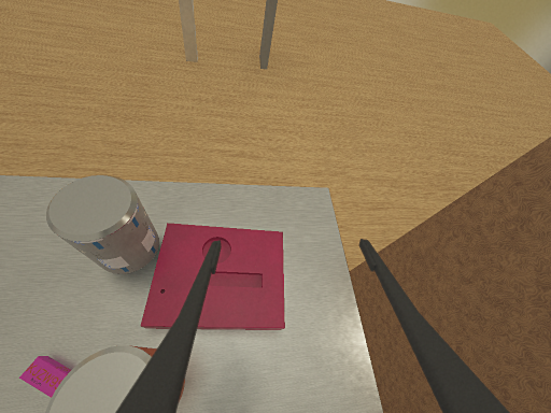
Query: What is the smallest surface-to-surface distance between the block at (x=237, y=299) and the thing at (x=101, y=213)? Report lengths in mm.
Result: roughly 9 millimeters
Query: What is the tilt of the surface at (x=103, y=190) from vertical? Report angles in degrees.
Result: roughly 90°
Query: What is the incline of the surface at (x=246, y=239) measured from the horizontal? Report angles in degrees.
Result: roughly 0°
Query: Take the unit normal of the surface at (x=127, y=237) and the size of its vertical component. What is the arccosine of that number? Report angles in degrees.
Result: roughly 90°
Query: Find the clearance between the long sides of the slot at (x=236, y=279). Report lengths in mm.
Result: roughly 18 millimeters
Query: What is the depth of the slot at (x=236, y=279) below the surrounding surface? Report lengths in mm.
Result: roughly 7 millimeters
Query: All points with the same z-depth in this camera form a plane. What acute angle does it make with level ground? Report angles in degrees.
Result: roughly 33°
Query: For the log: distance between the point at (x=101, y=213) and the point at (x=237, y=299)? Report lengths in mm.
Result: roughly 167 millimeters
